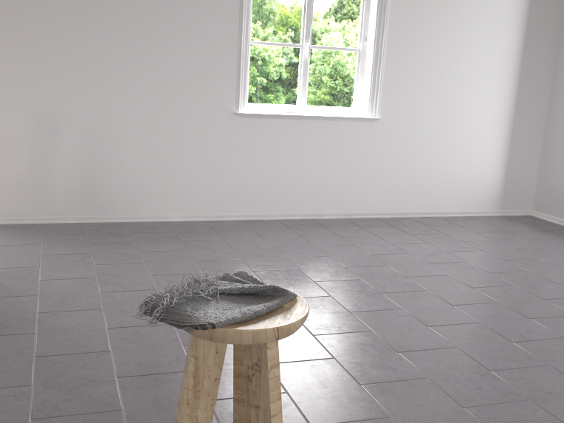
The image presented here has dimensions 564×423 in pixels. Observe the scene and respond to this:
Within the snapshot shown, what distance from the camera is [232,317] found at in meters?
1.85

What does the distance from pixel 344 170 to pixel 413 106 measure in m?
0.80

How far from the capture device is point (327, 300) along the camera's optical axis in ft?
11.5

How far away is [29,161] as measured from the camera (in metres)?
4.70

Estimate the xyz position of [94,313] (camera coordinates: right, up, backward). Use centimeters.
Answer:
(-91, -49, -313)

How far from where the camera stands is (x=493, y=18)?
5664 millimetres

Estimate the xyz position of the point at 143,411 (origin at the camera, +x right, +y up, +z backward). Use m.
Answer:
(-0.48, -0.70, -2.26)

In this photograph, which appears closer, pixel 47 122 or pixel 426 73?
pixel 47 122

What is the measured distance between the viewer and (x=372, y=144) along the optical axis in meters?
5.55

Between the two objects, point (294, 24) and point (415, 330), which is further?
point (294, 24)

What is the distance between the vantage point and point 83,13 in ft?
15.1

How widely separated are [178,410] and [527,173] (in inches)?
195

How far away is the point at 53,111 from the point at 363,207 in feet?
8.58

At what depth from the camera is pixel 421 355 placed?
9.43 feet

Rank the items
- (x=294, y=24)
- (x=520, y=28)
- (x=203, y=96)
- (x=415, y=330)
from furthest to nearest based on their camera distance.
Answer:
(x=520, y=28) → (x=294, y=24) → (x=203, y=96) → (x=415, y=330)

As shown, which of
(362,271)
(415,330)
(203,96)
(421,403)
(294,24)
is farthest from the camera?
(294,24)

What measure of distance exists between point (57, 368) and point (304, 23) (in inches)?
144

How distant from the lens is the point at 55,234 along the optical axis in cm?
453

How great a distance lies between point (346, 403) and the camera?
7.89 ft

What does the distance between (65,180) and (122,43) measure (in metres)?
1.07

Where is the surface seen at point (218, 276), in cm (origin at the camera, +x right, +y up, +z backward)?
(-22, -22, -222)

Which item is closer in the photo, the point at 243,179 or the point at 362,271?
the point at 362,271

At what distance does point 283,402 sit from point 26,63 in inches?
130
